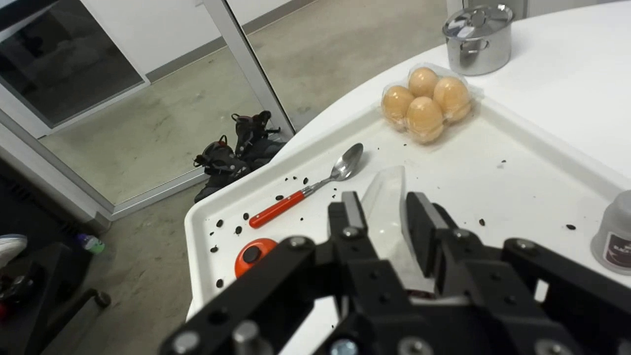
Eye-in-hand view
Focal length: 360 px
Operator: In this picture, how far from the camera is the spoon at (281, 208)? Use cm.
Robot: I'd say 50.1 cm.
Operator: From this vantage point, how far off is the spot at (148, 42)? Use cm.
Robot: 303.5 cm.
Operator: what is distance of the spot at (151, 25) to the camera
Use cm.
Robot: Roughly 295.0 cm from the viewpoint.
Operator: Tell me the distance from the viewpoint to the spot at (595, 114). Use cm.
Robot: Approximately 42.6 cm.
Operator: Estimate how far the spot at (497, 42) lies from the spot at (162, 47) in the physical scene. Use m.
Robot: Somewhere around 3.134 m.
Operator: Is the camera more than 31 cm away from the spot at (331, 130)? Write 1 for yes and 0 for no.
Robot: 1
